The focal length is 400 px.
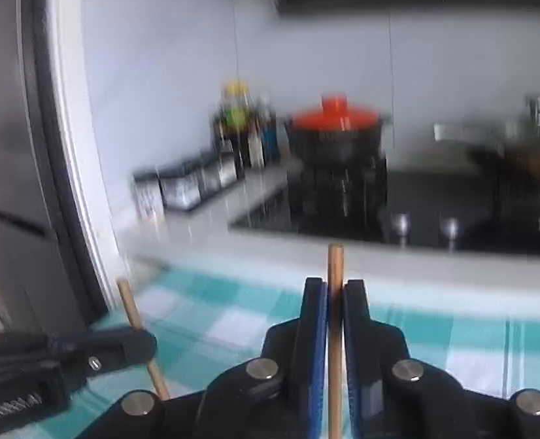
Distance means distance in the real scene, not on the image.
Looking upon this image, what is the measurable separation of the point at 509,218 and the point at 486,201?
0.332 feet

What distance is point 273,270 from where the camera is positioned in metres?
0.666

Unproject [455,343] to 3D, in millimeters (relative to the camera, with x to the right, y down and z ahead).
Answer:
(245, 175, 487)

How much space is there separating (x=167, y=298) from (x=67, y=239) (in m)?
0.359

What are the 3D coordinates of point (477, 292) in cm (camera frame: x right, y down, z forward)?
(29.0, 10.9, 51.1)

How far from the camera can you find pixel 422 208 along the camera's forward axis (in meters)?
0.774

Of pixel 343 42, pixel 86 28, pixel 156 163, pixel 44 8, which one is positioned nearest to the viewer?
pixel 44 8

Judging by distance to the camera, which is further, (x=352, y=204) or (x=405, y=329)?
(x=352, y=204)

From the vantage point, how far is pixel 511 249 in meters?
0.577

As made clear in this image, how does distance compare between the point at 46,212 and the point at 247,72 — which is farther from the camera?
the point at 247,72

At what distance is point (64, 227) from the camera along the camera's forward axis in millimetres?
857

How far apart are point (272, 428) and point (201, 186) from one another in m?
0.901

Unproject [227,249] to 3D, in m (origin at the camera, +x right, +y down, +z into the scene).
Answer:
(-0.077, 0.055, 0.731)

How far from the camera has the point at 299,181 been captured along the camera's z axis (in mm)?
899

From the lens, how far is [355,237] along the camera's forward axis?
27.70 inches

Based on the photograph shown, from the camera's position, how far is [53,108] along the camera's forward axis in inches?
27.92

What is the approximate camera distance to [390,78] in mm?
1000

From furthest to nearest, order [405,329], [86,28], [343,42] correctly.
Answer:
[343,42] → [86,28] → [405,329]

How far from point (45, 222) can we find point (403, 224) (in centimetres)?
84.2

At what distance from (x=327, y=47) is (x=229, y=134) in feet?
1.216

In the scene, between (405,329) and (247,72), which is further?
(247,72)

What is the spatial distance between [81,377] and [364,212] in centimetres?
70.7

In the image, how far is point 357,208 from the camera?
2.660ft
